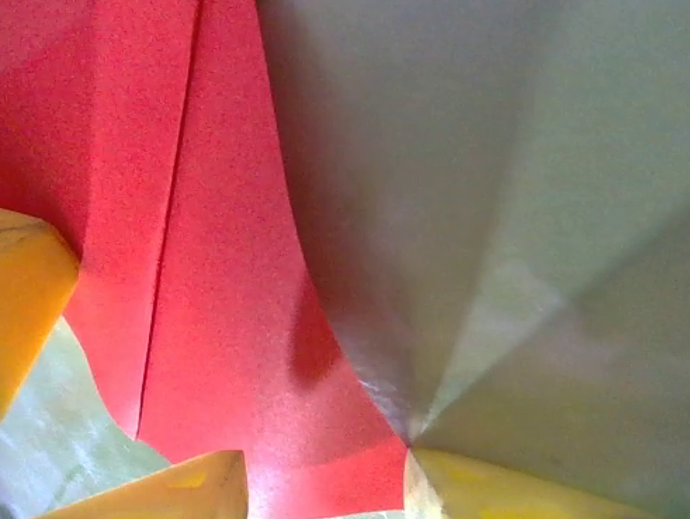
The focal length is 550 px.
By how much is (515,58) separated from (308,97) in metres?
0.03

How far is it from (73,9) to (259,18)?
3.8 cm

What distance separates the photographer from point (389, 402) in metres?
0.09

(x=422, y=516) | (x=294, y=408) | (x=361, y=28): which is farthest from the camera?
(x=294, y=408)

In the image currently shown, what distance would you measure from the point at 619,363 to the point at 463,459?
30 mm

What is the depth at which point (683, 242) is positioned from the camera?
0.180ft

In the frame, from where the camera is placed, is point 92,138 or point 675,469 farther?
point 92,138

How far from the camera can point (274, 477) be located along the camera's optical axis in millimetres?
119

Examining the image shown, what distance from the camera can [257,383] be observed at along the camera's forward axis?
0.342 feet

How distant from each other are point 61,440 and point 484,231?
19.4 centimetres

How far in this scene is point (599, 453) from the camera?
72mm

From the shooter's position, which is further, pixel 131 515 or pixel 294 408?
pixel 294 408

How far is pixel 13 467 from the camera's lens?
263mm

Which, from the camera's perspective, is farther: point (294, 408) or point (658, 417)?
point (294, 408)

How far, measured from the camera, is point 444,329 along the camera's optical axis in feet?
0.25

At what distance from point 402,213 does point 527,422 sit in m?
0.03

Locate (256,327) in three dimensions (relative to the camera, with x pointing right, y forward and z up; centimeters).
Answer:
(-1.6, 9.7, -1.2)

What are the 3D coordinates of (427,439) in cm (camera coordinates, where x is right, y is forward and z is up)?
(1.3, 8.8, -2.9)

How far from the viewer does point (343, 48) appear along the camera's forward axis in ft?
0.21

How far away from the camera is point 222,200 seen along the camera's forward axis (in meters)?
0.09

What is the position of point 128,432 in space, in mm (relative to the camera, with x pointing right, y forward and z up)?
(-61, 151, -49)

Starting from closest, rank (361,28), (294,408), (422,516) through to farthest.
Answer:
(361,28) < (422,516) < (294,408)
